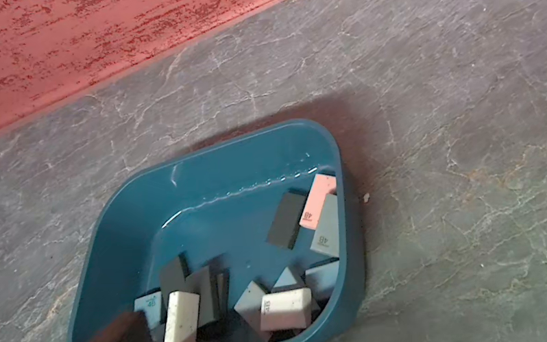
Q1. From where this photo was taken, how far away is point (241, 261)? Roughly is fine. Reply in plain English.
A1. The depth of point (241, 261) is 452 mm.

Q2. How far does point (51, 218) lie from the point of view of this shot? Roughly is fine. Reply in plain English.
A2. Relative to the camera, point (51, 218) sits at a depth of 633 mm.

Q3. Compute the depth of point (477, 256) in camera coordinates. Roughly is fine. Reply in plain English.
A3. Looking through the camera, point (477, 256) is about 337 mm away.

Q4. How far is point (495, 175) from me, looking through this camera? Roughly is fine. Reply in plain English.
A4. Measured from the camera, point (495, 175) is 349 mm away.

Q5. Would you say point (112, 149) is behind point (301, 249), depth-wise, from the camera's view? (Y/N)
A5. Y

Q6. From the viewpoint of this shot, is point (22, 231) under 420 mm away? (Y/N)
A6. N

